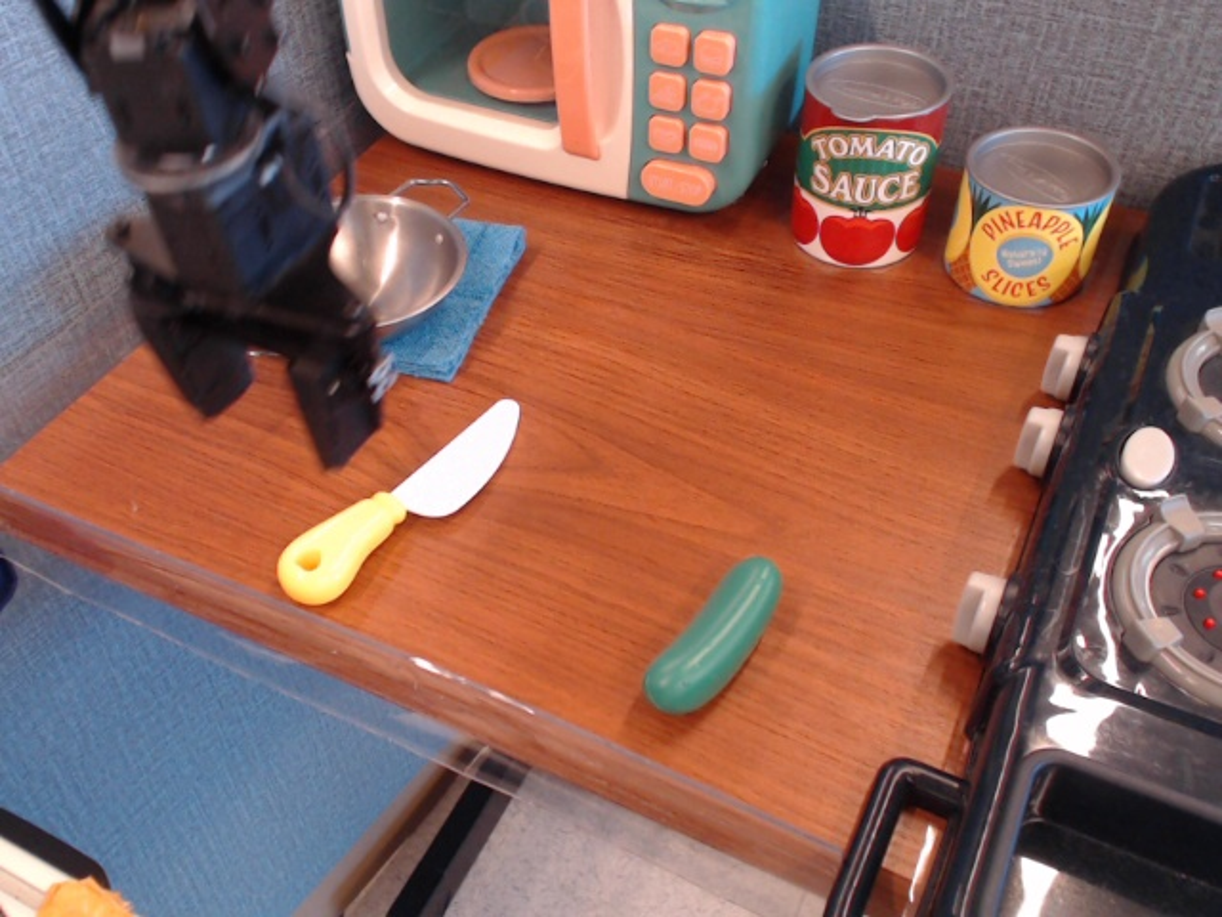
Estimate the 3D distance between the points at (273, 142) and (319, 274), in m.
0.04
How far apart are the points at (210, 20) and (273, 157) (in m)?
0.05
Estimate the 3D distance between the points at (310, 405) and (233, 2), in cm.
11.7
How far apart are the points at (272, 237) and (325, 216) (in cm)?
2.3
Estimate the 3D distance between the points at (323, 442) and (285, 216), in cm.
7.1
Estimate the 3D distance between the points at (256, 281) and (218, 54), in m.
0.07
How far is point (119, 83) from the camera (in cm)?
29.8
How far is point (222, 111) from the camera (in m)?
0.31
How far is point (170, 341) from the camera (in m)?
0.38
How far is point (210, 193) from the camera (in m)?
0.32
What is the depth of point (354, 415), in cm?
38.0
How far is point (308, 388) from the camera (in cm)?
35.1
